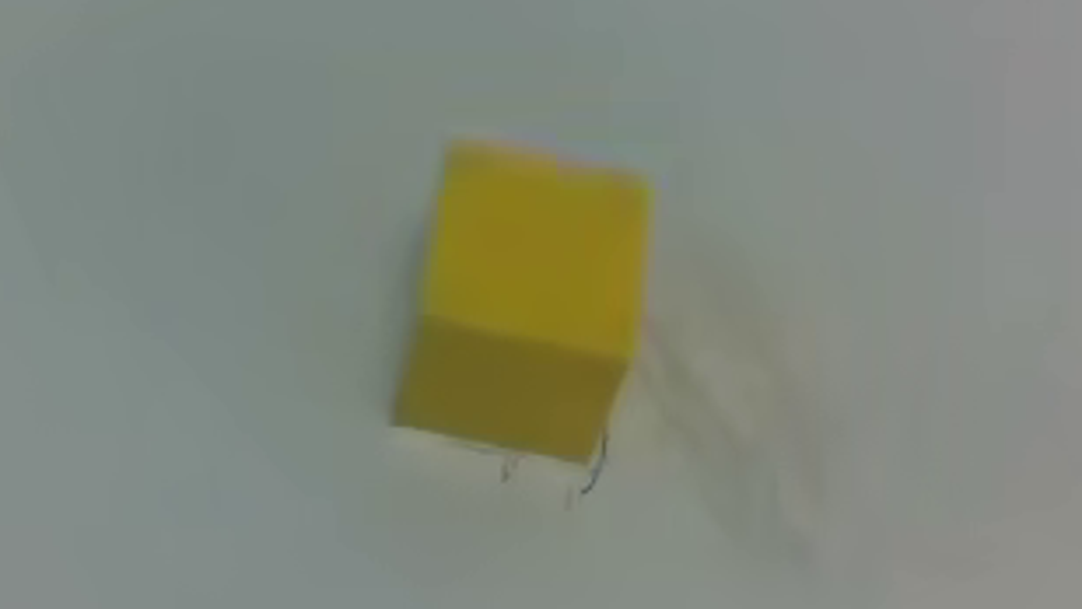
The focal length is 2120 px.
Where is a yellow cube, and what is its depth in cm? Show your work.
Pixel: (530, 306)
Endpoints: (502, 447), (560, 162)
Span in pixels = √((560 - 502)² + (447 - 162)²) = 291 px
Physical span ≈ 5.4 cm
Distance from the camera = focal length · physical span / span in pixels = 2120 · 5.4 / 291 = 39.3 cm
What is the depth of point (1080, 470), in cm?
41.0
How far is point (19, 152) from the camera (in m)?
0.421
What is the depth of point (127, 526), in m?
0.381
